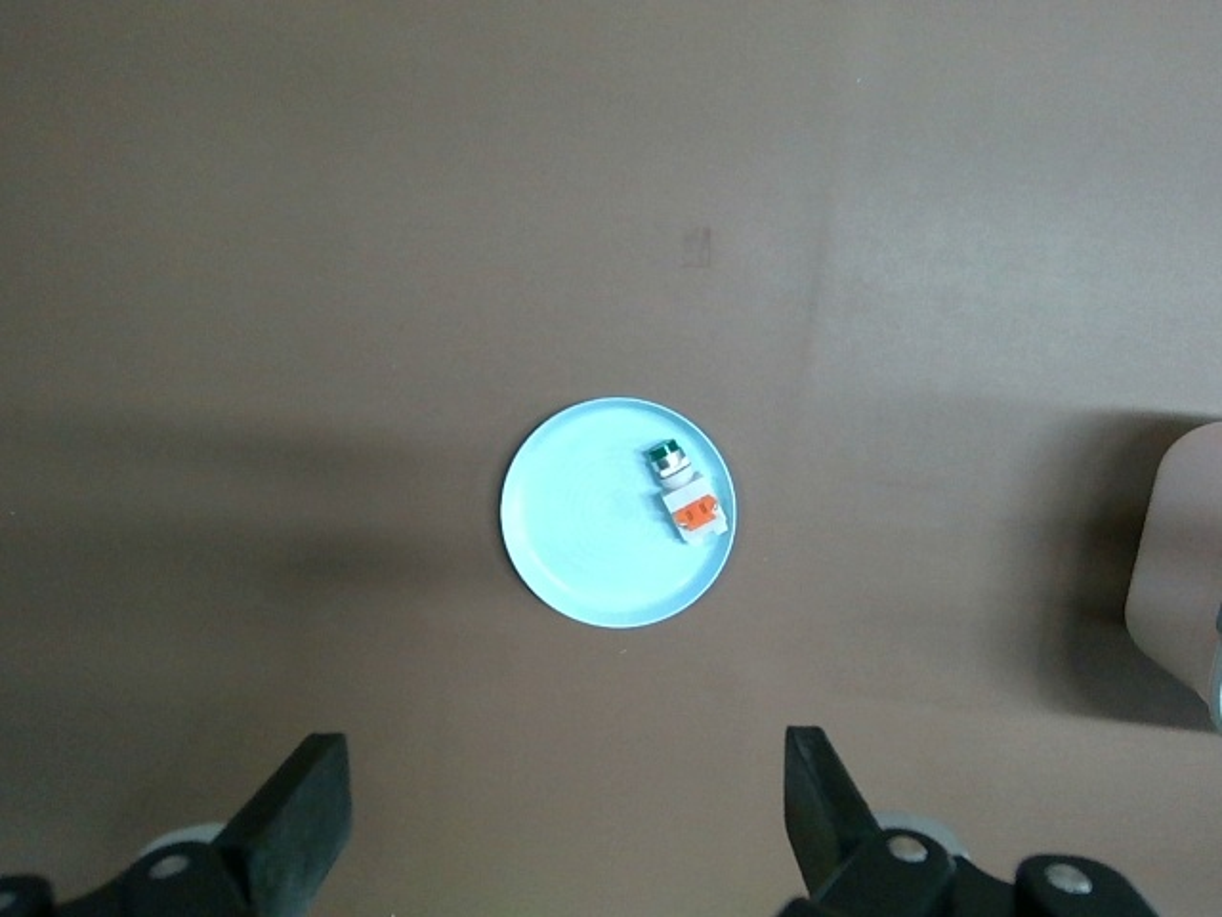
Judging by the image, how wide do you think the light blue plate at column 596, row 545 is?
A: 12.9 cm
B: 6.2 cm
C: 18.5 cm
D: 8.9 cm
C
